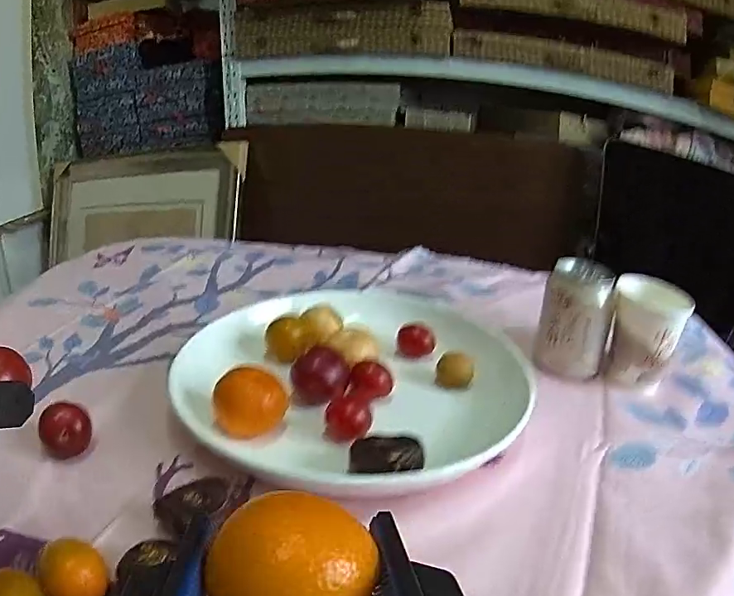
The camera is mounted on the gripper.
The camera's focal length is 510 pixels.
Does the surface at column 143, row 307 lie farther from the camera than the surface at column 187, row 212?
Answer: no
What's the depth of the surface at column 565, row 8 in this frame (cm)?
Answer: 96.8 cm
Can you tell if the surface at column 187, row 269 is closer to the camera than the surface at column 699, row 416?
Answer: no
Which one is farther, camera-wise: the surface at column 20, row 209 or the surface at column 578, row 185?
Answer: the surface at column 20, row 209
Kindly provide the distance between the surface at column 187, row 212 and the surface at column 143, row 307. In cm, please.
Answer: 82.8 cm
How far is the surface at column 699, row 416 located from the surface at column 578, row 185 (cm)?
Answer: 84.0 cm
